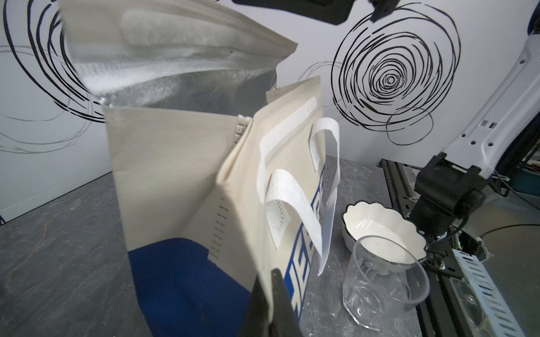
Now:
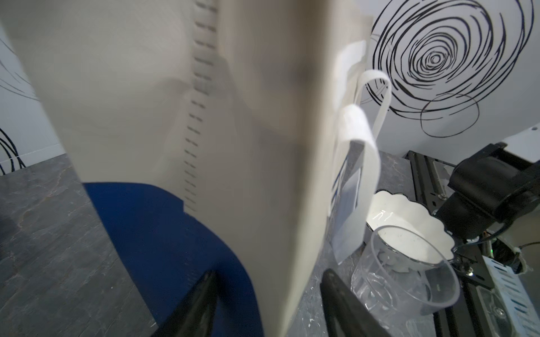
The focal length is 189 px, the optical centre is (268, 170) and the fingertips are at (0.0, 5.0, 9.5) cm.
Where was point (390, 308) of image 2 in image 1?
[378, 311]
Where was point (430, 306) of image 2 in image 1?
[410, 303]
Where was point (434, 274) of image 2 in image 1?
[412, 273]
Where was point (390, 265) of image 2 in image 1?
[374, 270]
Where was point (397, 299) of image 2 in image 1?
[384, 301]
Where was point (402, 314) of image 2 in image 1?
[389, 315]
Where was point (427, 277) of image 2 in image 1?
[407, 276]
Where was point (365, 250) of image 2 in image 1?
[351, 260]
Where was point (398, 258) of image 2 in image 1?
[380, 263]
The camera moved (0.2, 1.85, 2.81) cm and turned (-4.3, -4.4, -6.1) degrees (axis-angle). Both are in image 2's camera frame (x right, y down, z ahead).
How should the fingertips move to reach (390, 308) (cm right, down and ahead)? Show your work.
Match in image 1: (378, 311)
Lens distortion: small, but non-square pixels can throw off triangulation
Depth by eye ≈ 21.0 cm
Right of the camera ≈ 13.6 cm
Down from the camera ≈ 14.5 cm
Offset = (right, down, depth) − fingertips = (13.6, 14.5, 21.0) − (0.0, 5.0, 9.5) = (13.6, 9.5, 11.5) cm
Would the fingertips close on that exact spot? no
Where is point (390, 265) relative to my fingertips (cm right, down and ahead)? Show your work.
Match in image 1: (374, 270)
Lens distortion: small
Without the rotation = (374, 270) rotated by (4.3, 4.4, 6.1) degrees = (379, 268)
Parallax in x = 379 − 390 = -11 px
Pixels from centre = 379 − 268 = 111 px
Depth = (focal length × move right − pixels from centre × move ahead) ÷ parallax = (189 × 0.2 − 111 × 2.81) ÷ (-11) = (37.8 − 311.91) ÷ (-11) = -274.11 ÷ (-11) = 24.9 cm
Right of the camera ≈ 16.2 cm
Down from the camera ≈ 11.8 cm
Offset = (right, down, depth) − fingertips = (16.2, 11.8, 24.9) − (0.0, 5.0, 9.5) = (16.2, 6.8, 15.4) cm
Would the fingertips close on that exact spot? no
